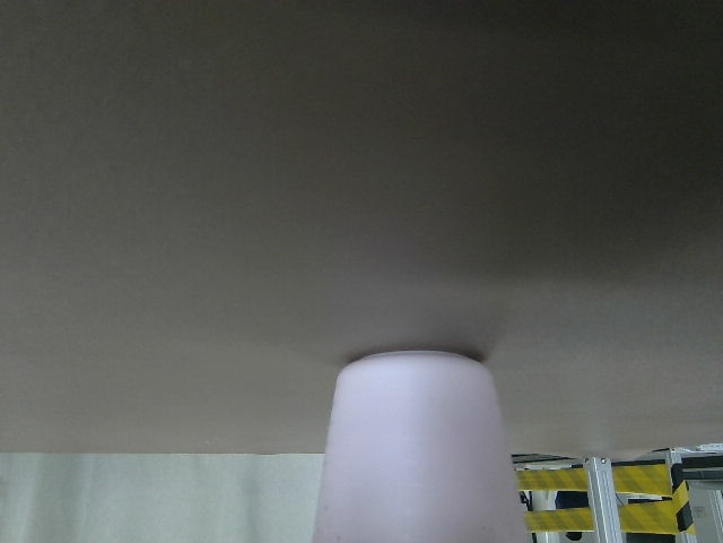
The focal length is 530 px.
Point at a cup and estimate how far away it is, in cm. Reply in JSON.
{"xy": [411, 451], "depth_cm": 15.9}
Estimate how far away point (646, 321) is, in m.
0.15
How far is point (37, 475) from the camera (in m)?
1.23
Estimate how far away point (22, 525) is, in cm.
120.3
